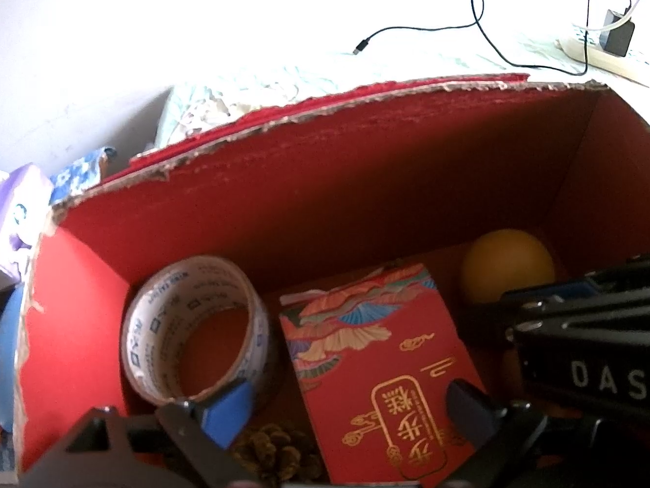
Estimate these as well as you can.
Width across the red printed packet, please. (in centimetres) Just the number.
8.0
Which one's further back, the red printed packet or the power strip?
power strip
